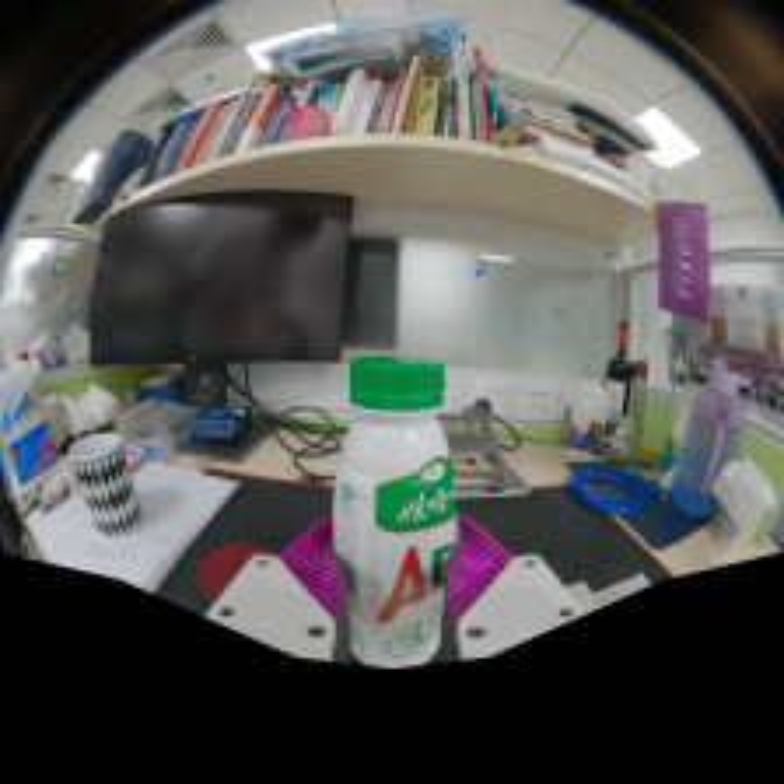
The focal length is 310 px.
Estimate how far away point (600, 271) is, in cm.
57.2
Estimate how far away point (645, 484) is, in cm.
35.3
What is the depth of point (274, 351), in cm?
52.0
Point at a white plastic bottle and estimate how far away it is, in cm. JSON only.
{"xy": [393, 519], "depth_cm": 9.7}
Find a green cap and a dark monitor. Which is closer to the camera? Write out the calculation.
Green cap: pixel (376, 383), depth ≈ 9.9 cm
Dark monitor: pixel (253, 274), depth ≈ 47.7 cm
Depths: 9.9 < 47.7
Answer: green cap
